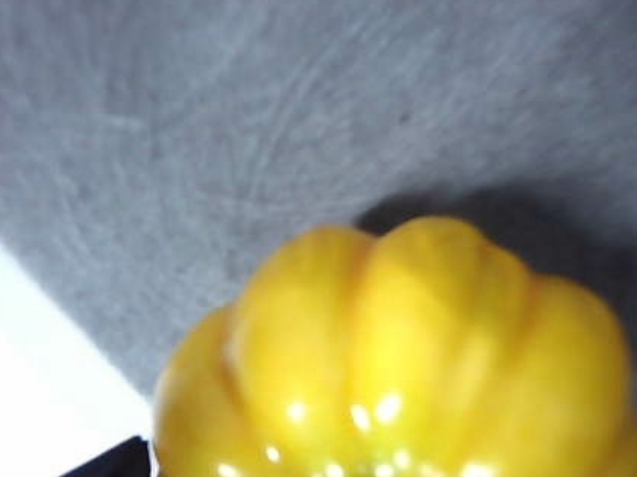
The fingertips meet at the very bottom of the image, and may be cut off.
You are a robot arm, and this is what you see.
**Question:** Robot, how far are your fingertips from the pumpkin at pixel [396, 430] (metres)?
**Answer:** 0.038

